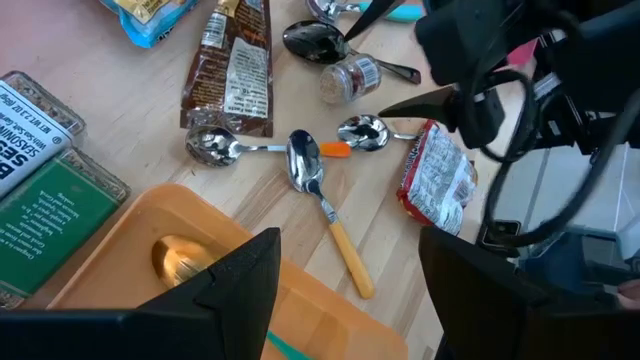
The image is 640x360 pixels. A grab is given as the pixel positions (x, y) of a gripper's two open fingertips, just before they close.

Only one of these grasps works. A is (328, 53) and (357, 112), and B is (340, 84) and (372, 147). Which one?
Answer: A

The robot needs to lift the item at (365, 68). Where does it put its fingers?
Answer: [[330, 55], [354, 111]]

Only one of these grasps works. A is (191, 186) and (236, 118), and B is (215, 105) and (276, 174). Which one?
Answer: A

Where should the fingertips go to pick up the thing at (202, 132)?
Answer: [[212, 180], [215, 115]]

